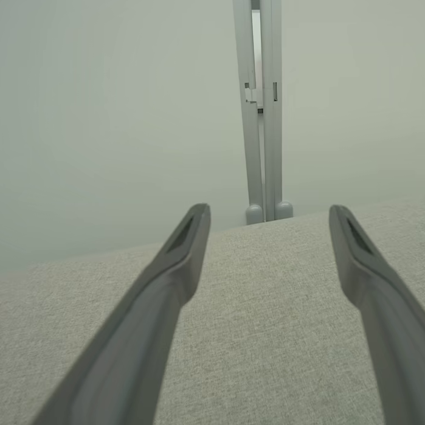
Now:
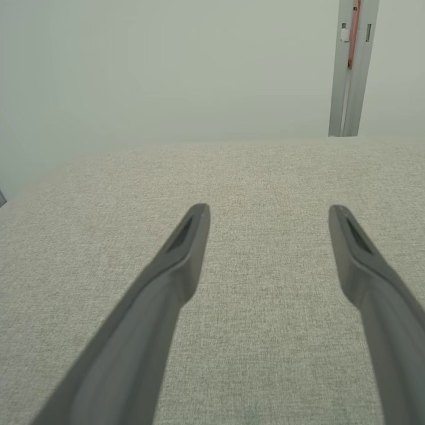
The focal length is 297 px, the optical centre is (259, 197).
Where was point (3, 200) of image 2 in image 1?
out of view
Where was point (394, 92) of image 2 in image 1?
[313, 151]
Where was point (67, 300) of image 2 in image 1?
out of view
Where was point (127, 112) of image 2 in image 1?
out of view
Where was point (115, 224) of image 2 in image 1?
out of view
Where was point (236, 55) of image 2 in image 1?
[122, 125]
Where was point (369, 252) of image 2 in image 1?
on the gripper
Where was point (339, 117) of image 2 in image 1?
[258, 182]
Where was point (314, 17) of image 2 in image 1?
[211, 78]
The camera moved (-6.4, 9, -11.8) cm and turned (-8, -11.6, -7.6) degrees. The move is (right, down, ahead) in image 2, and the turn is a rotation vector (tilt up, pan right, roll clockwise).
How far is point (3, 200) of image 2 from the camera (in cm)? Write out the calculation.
Same point in image 1: out of view, so can't triangulate
Depth ≈ 88.1 cm
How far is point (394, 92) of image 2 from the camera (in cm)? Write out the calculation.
Same point in image 1: (313, 151)
Lens distortion: small
Corrected for the turn = (313, 151) rotated by (8, 11.6, 7.6) degrees = (390, 116)
Disparity in y = 116 - 92 = 24 px
Pixels from centre = 116 - 197 = -81 px
Depth = (focal length × move down - pixels from centre × move ahead) / disparity = (297 × 9 - (-81) × (-11.8)) / 24 = (2673 - 955.8) / 24 = 1717.2 / 24 = 71.5 cm
